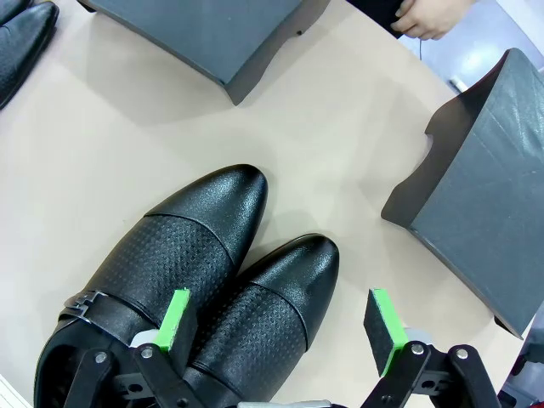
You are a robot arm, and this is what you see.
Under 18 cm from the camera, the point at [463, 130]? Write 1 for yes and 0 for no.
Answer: 0
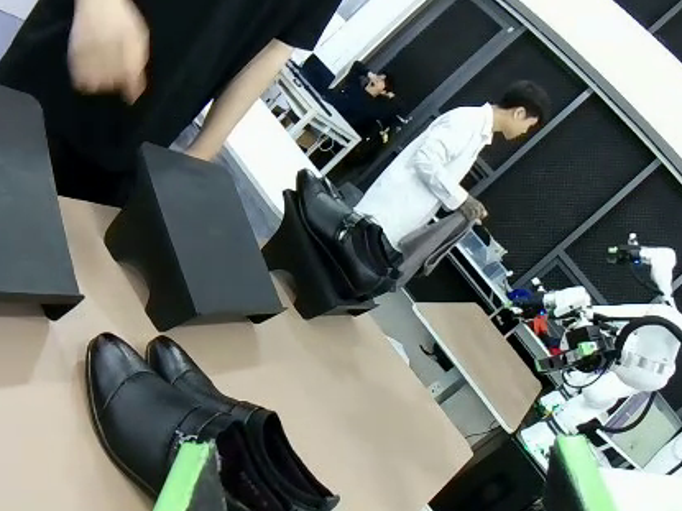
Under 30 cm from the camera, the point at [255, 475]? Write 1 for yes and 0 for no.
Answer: 0
